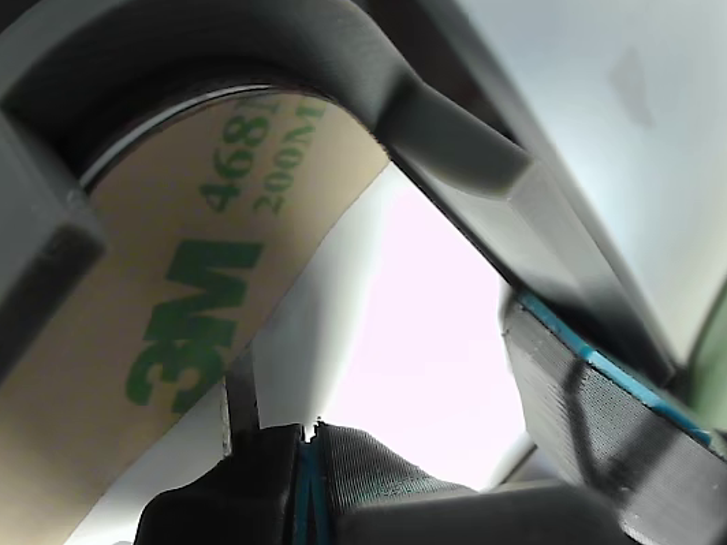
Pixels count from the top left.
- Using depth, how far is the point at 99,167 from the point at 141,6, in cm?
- ~1.7 cm
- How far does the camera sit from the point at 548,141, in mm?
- ~318 mm
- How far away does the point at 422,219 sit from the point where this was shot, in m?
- ~0.126 m
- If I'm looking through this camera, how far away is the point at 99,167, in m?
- ~0.087 m
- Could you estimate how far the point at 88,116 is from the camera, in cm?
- ~9.0 cm
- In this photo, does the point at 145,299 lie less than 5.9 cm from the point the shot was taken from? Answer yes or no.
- no
